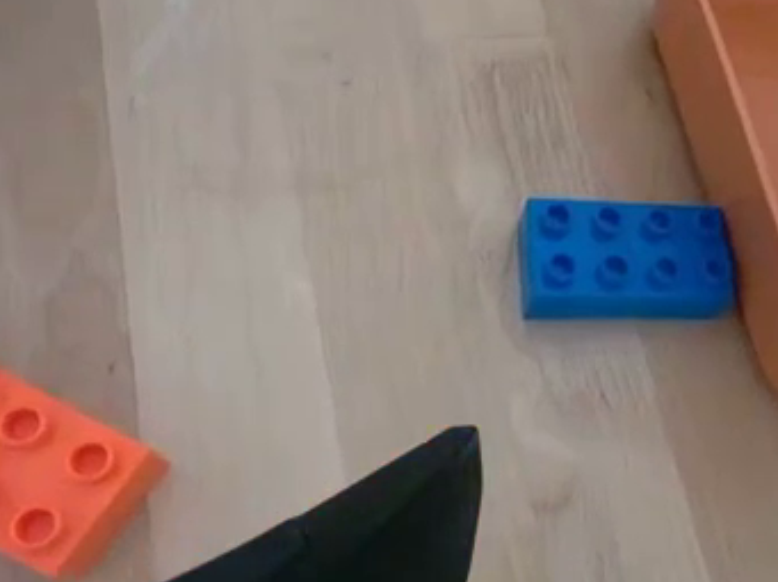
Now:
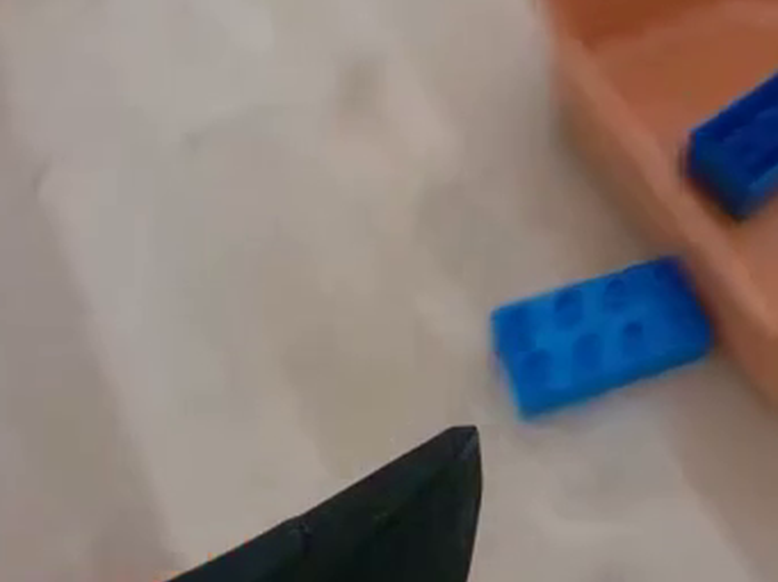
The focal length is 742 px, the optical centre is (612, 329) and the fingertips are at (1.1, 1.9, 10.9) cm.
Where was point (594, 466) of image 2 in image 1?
[583, 386]
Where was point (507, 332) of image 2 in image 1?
[538, 225]
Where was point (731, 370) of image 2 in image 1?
[740, 338]
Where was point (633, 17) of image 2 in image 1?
out of view
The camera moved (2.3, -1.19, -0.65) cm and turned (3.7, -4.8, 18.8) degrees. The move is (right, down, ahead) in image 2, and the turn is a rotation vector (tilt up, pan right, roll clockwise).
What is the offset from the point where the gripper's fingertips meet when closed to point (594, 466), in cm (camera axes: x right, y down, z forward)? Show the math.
Same point in image 1: (583, 386)
Lens distortion: small
Without the rotation = (583, 386) rotated by (-3.7, 4.8, -18.8) degrees = (672, 430)
Disparity in x = 672 - 594 = 78 px
Pixels from centre = 672 - 612 = 60 px
Depth = (focal length × move right - pixels from centre × move ahead) / disparity = (742 × 2.3 - 60 × (-0.65)) / 78 = (1706.6 - (-39)) / 78 = 1745.6 / 78 = 22.4 cm
Right of the camera = (x - centre x) × depth / focal length = (594 - 612) × 22.4 / 742 = -0.5 cm
Down from the camera = (y - centre y) × depth / focal length = (466 - 329) × 22.4 / 742 = 4.1 cm
Offset = (right, down, depth) - fingertips = (-0.5, 4.1, 22.4) - (1.1, 1.9, 10.9) = (-1.6, 2.2, 11.5) cm
If I closed now, would that point be between the fingertips? no
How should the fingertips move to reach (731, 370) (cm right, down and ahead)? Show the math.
Same point in image 1: (740, 338)
Lens distortion: small
Without the rotation = (740, 338) rotated by (-3.7, 4.8, -18.8) degrees = (808, 333)
Disparity in x = 808 - 731 = 77 px
Pixels from centre = 808 - 612 = 196 px
Depth = (focal length × move right - pixels from centre × move ahead) / disparity = (742 × 2.3 - 196 × (-0.65)) / 77 = (1706.6 - (-127.4)) / 77 = 1834 / 77 = 23.8 cm
Right of the camera = (x - centre x) × depth / focal length = (731 - 612) × 23.8 / 742 = 3.8 cm
Down from the camera = (y - centre y) × depth / focal length = (370 - 329) × 23.8 / 742 = 1.3 cm
Offset = (right, down, depth) - fingertips = (3.8, 1.3, 23.8) - (1.1, 1.9, 10.9) = (2.7, -0.6, 12.9) cm
If I closed now, would that point be between the fingertips? no
